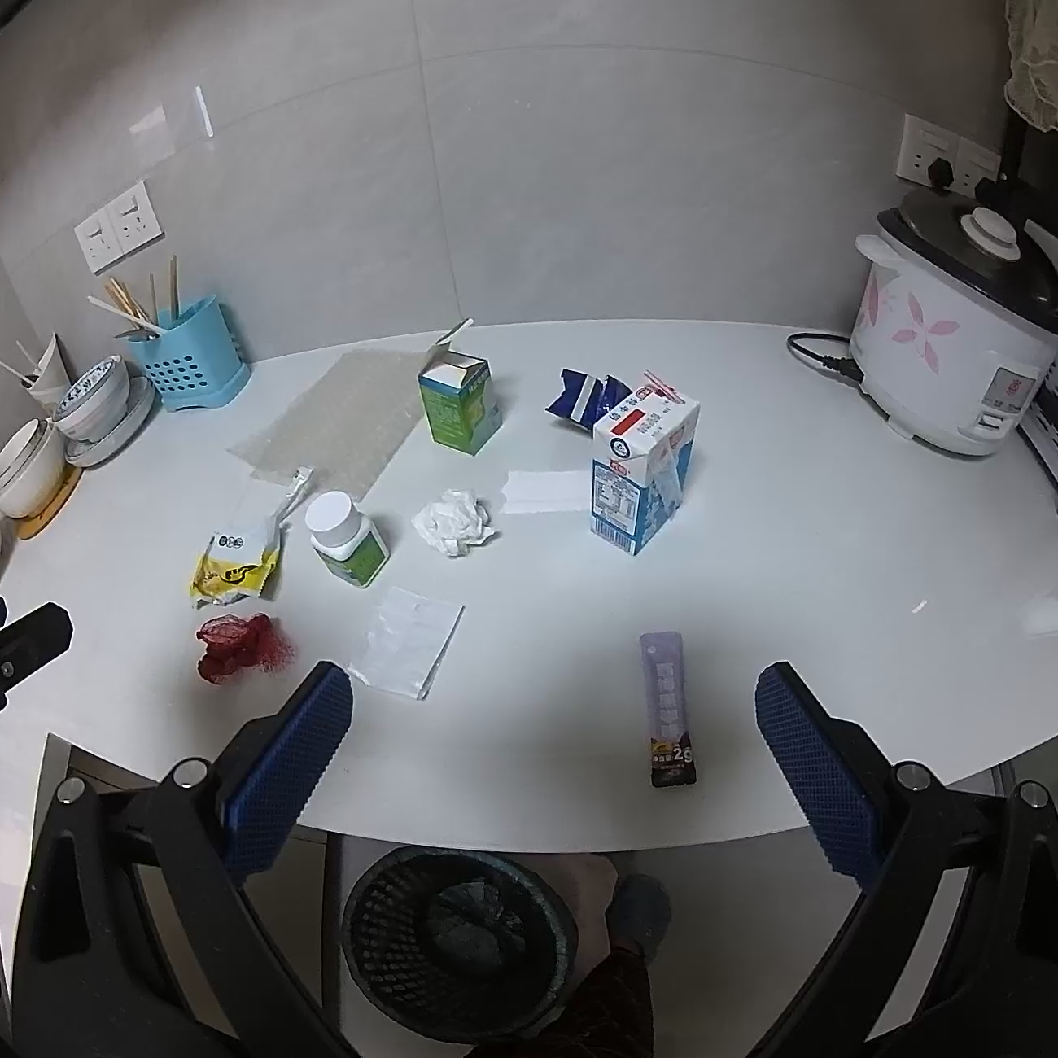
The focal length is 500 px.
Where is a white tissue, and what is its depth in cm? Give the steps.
Location: (453, 523)
Endpoints: (437, 501), (469, 546)
Size in pixels = √((469 − 437)² + (546 − 501)²) = 55 px
Actual size ≈ 4.2 cm
Distance from the camera = focal length × actual size ÷ size in pixels = 500 × 4.2 ÷ 55 = 38.2 cm
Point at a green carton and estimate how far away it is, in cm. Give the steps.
Location: (462, 409)
Endpoints: (422, 399), (491, 381)
Size in pixels = √((491 − 422)² + (399 − 381)²) = 71 px
Actual size ≈ 6.1 cm
Distance from the camera = focal length × actual size ÷ size in pixels = 500 × 6.1 ÷ 71 = 43.0 cm
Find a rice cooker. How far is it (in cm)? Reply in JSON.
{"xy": [964, 317], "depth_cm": 30.3}
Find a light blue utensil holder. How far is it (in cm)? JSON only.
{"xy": [190, 365], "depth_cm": 49.1}
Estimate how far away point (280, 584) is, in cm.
37.0
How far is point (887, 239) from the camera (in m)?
0.346
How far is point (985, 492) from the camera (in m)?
0.388
